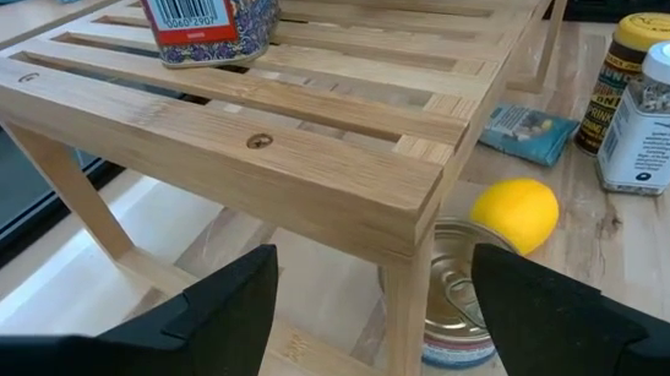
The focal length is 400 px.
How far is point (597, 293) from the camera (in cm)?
7.4
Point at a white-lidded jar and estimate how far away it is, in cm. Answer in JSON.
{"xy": [669, 98], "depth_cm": 26.3}
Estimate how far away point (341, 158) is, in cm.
11.5
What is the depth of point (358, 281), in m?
0.296
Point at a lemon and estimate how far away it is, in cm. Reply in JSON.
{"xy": [517, 207], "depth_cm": 26.7}
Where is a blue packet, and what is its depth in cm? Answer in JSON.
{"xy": [526, 132], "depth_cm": 36.2}
